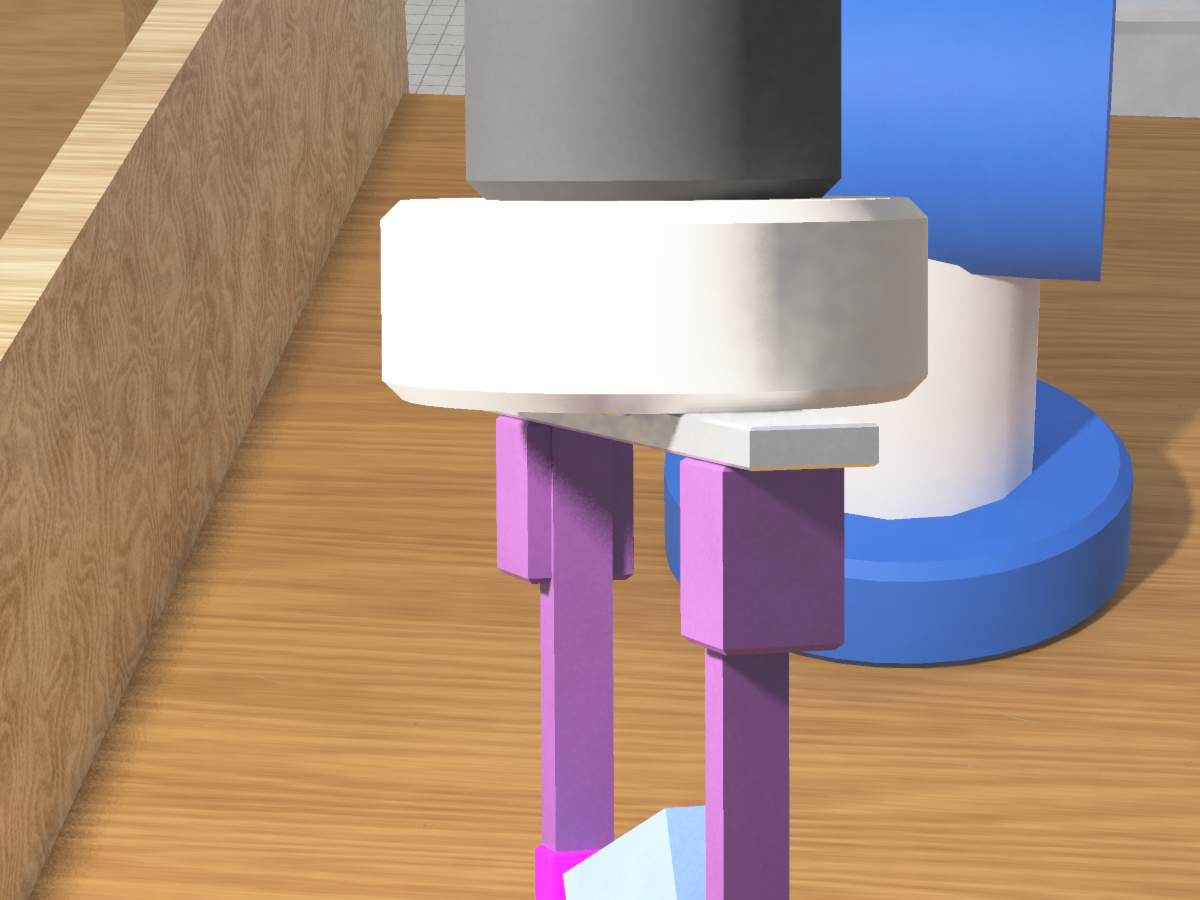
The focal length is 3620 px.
how about the surface at column 864, row 619, is it farther than 180 centimeters from the camera
no
Estimate the distance that separates the surface at column 1018, row 398 and the surface at column 1122, row 83. Answer in centimetres.
210.1 centimeters
distance from the surface at column 21, row 154 to the surface at column 235, row 137? Answer in centimetres.
108.1 centimeters
Estimate depth: the surface at column 21, row 154. Answer in centimetres.
219.8 centimeters
which of the surface at column 1122, row 83 and the surface at column 1004, row 555 does the camera see from farther away
the surface at column 1122, row 83
What depth does the camera see the surface at column 235, row 137 at? Answer in centimetres.
114.6 centimeters
What's the z-distance of the surface at column 920, row 196 from the camera? Answer in centimetres.
98.6 centimeters
